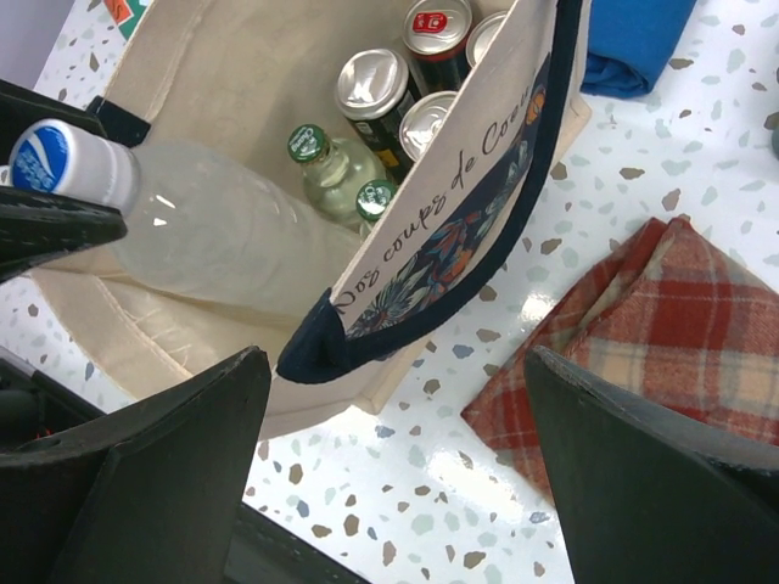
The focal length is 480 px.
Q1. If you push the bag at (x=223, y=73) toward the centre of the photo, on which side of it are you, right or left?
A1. Left.

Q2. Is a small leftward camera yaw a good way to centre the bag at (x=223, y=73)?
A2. Yes.

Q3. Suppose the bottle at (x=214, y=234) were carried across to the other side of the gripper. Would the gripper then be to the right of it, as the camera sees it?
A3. No.

